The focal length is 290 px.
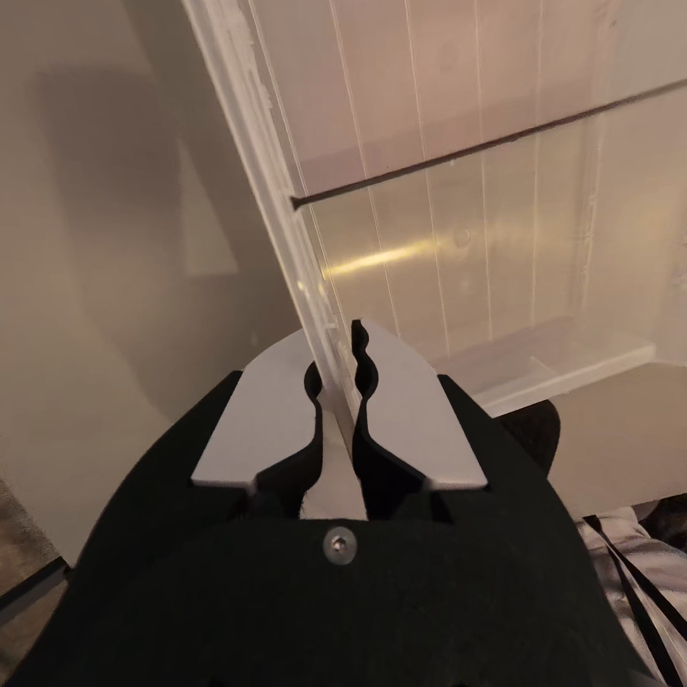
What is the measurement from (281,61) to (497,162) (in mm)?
126

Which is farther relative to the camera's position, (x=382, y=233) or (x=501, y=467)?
(x=382, y=233)

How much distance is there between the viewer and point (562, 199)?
185 mm

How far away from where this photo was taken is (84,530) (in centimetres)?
22.0

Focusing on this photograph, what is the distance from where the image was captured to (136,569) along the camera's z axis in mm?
49

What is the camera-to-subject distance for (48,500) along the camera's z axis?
20.5 cm

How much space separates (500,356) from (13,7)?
1.016ft

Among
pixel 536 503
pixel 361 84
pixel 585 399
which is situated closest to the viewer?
pixel 536 503

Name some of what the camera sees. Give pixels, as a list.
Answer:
- clear plastic bin (464,230)

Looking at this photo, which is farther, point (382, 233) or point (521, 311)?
point (521, 311)

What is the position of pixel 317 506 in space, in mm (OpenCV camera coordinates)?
(-23, 146, 258)

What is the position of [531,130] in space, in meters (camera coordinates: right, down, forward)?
(0.107, -0.122, 0.165)

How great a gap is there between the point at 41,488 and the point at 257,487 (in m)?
0.245

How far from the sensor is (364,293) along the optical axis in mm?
186

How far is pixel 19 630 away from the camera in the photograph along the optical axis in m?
1.264

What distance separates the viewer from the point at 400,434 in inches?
2.91

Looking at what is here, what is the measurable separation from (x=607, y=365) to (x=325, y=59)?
27.5 centimetres

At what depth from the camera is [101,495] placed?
21.1 centimetres
